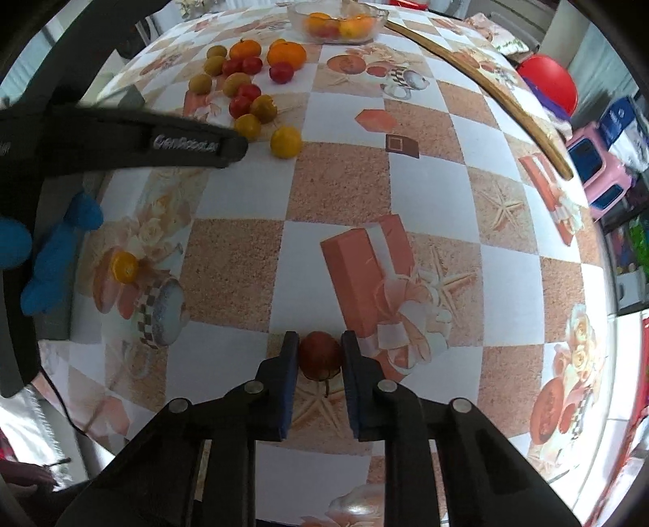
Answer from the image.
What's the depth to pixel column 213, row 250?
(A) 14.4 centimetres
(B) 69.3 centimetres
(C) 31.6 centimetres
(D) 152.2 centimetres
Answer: A
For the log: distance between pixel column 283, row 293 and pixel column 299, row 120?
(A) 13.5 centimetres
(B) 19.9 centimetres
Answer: A
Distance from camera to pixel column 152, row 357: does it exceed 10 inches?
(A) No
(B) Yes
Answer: A
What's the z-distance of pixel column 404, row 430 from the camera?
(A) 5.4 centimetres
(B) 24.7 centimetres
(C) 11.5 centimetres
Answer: A
